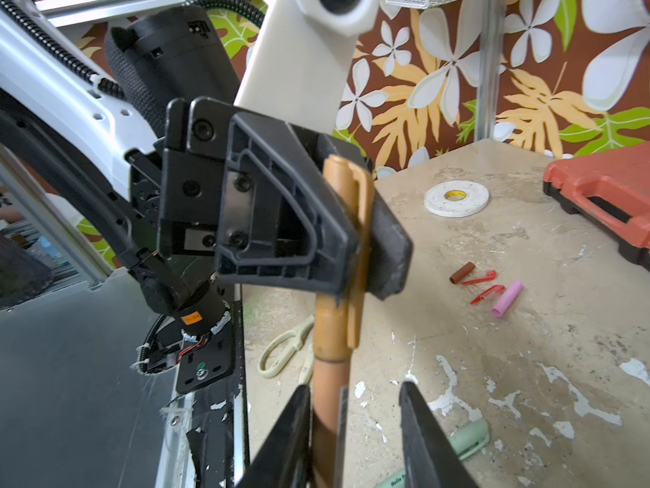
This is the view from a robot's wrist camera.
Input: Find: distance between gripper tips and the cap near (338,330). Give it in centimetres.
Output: About 3.2cm
